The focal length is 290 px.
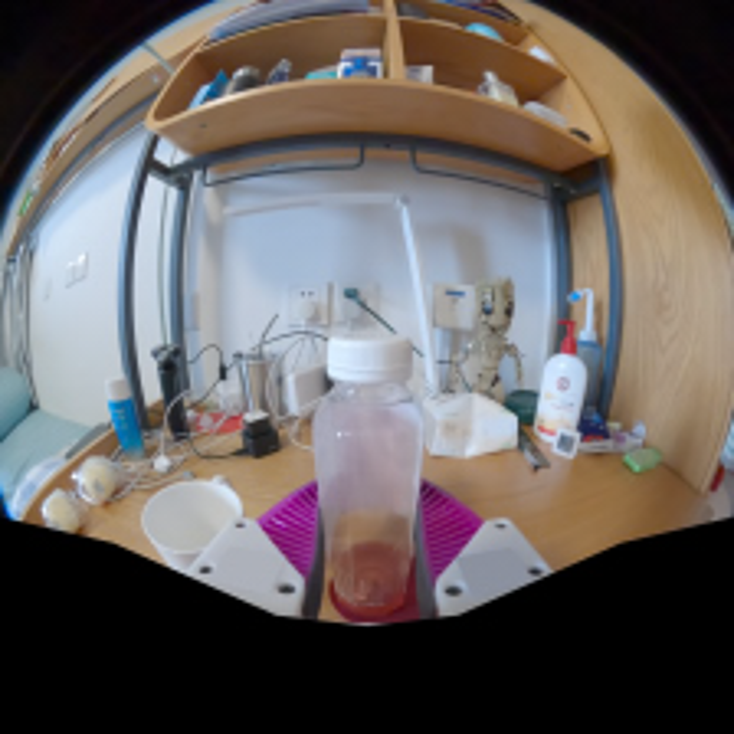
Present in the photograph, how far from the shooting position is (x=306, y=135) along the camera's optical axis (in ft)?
1.136

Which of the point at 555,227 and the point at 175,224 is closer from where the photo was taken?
the point at 175,224

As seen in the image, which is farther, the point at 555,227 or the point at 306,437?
the point at 555,227

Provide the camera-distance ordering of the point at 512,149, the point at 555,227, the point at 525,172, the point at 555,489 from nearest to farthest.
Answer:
the point at 555,489 → the point at 512,149 → the point at 525,172 → the point at 555,227

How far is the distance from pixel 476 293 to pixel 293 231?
1.172 feet

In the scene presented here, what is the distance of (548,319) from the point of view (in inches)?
22.08

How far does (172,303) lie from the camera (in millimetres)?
473

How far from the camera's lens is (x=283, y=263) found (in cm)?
51.2

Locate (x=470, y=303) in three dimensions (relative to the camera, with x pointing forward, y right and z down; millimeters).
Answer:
(501, 190, -117)

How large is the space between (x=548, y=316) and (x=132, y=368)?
0.831 metres

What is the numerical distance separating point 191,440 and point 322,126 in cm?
54.2

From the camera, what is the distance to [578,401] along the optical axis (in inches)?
13.35

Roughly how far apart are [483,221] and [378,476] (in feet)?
1.911

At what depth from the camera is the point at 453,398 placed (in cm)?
39.3

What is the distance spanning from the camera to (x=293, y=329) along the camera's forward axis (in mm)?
533

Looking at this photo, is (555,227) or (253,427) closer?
(253,427)

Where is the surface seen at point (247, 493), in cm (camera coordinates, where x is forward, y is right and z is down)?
(28.7, -13.9, 14.7)

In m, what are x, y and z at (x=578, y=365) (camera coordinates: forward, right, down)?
(0.335, 0.307, -0.001)

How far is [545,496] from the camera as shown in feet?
0.856

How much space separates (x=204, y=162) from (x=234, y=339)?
367mm

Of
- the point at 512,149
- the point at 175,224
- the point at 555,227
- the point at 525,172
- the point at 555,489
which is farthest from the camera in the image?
the point at 555,227

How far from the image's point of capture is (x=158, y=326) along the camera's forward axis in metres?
0.528

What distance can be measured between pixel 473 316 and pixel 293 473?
0.407 metres
